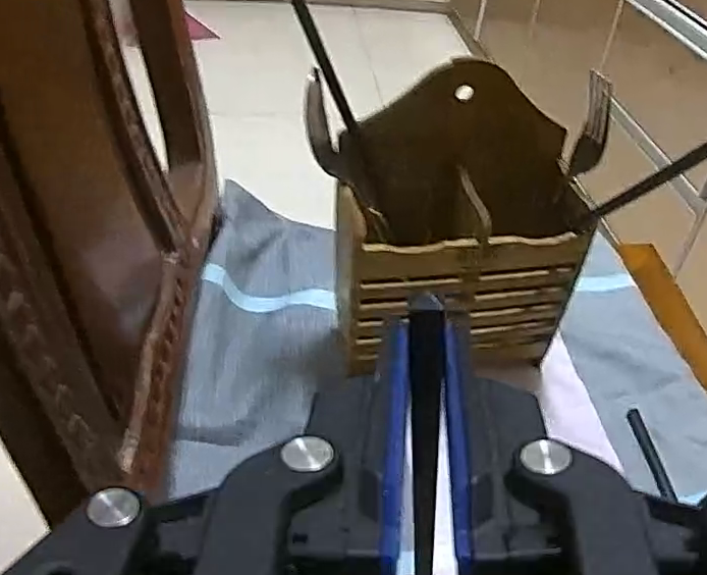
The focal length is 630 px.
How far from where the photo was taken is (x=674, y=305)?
48.4 centimetres

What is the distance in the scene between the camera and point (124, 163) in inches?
11.27

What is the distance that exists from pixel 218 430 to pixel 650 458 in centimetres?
27.0

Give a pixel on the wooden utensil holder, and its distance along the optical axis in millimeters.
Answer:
[466,283], 354 millimeters

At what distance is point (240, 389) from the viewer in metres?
0.395

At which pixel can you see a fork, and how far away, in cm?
(593, 131), 33.8 cm

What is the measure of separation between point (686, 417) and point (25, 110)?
423 millimetres

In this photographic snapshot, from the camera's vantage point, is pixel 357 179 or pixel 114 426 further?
pixel 357 179

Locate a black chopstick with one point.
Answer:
(315,40)

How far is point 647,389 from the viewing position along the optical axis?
405mm

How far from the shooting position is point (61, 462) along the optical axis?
0.203m

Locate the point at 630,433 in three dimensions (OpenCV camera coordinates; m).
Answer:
(0.179, 0.103, 0.382)

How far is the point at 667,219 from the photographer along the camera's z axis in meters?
0.979

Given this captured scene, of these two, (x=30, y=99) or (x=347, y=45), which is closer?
(x=30, y=99)

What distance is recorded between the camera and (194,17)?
1.957 m

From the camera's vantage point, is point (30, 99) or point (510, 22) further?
point (510, 22)

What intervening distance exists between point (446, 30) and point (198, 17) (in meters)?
0.887

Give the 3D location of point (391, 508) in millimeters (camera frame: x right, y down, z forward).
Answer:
(4, 27, 73)

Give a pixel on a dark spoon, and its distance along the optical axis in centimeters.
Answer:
(321, 141), 32.0 centimeters

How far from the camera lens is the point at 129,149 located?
28.7 cm

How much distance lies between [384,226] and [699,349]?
28.3 centimetres

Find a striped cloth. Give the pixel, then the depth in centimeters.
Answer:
(260, 263), 48.7 centimeters
